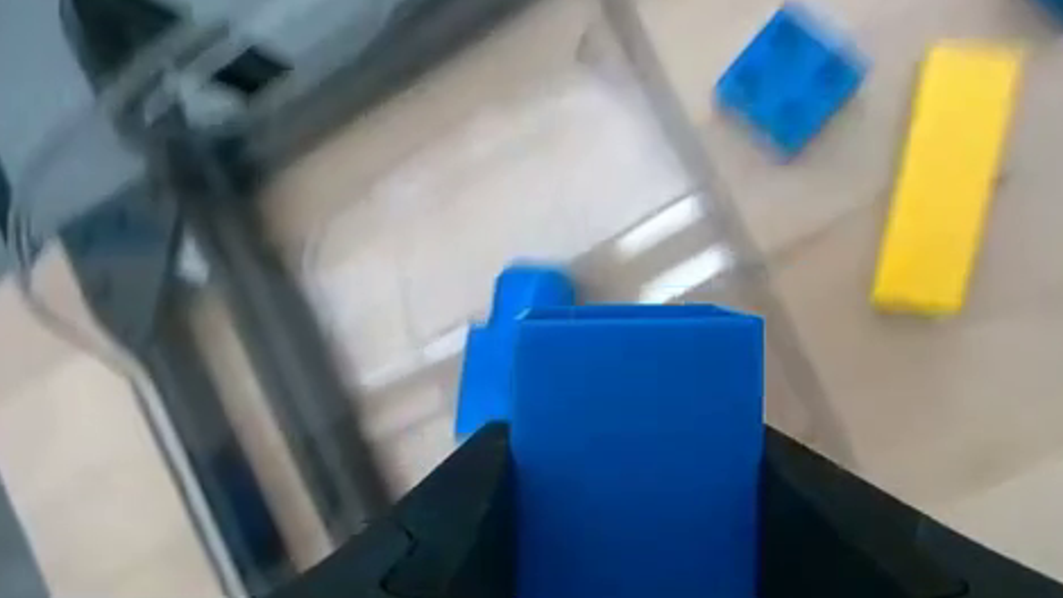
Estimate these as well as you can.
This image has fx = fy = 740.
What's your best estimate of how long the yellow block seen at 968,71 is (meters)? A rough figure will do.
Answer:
0.08
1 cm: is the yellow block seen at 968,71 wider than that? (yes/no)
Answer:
yes
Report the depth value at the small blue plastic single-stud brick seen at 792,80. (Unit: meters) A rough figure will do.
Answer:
0.21
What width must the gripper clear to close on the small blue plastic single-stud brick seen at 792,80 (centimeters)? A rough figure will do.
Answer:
3
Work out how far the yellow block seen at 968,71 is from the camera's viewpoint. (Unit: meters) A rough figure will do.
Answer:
0.20
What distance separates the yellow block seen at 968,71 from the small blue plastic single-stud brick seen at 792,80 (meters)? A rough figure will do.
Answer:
0.05
